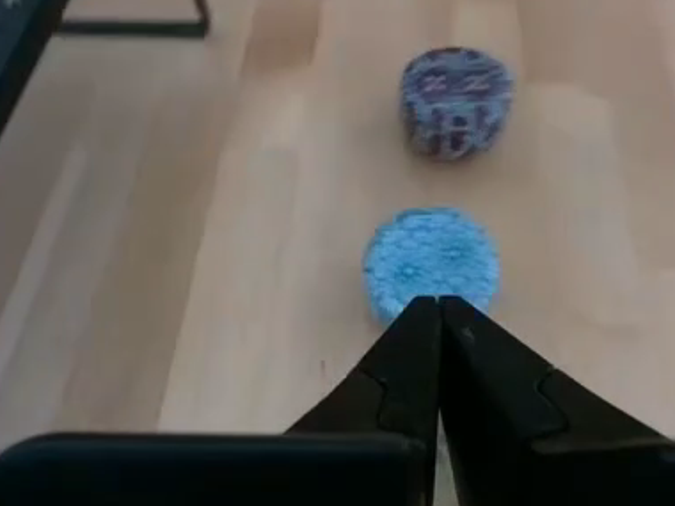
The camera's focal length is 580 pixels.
**width of the small patterned holder near column 455, row 80 in meters?**
0.059 m

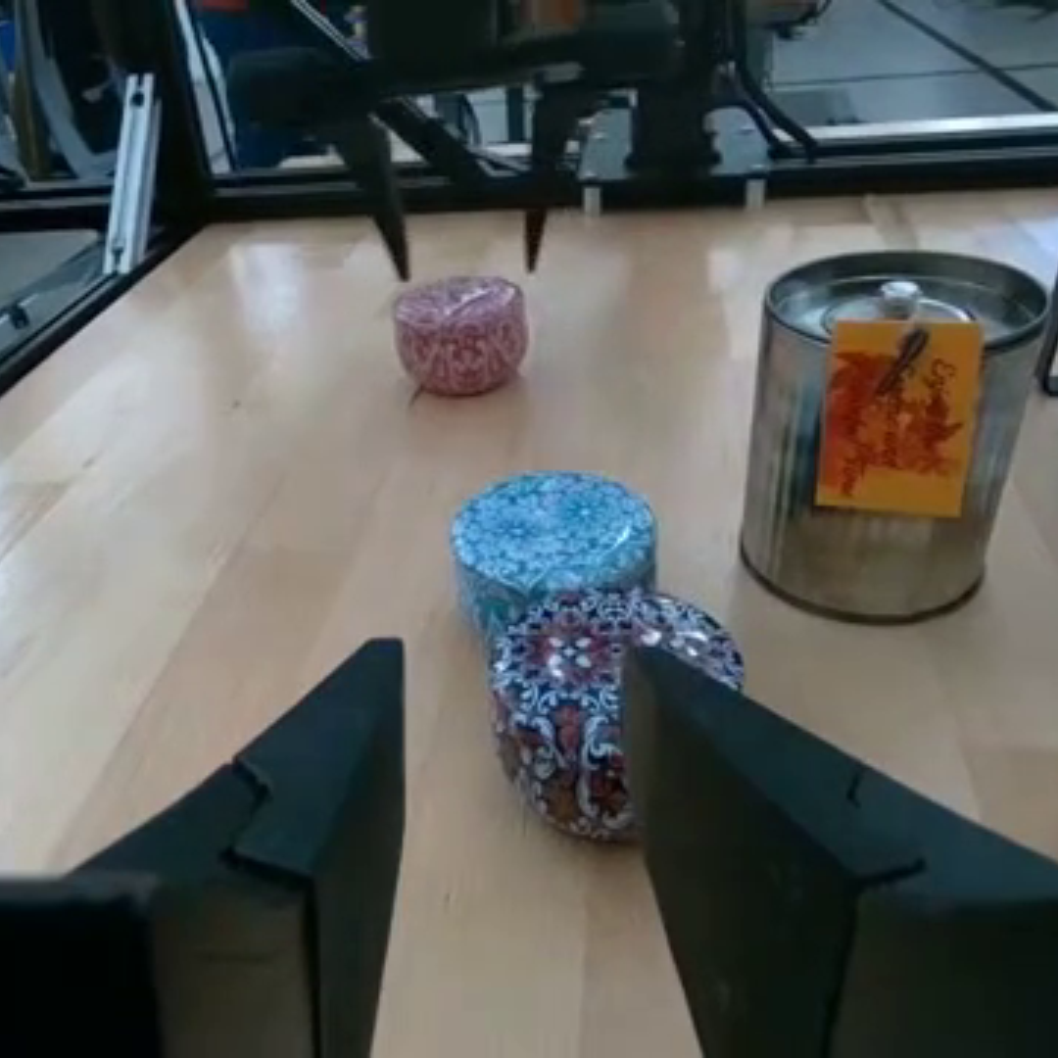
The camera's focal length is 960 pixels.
**width of the pink patterned round tin near column 459, row 321 in meters?**
0.059 m

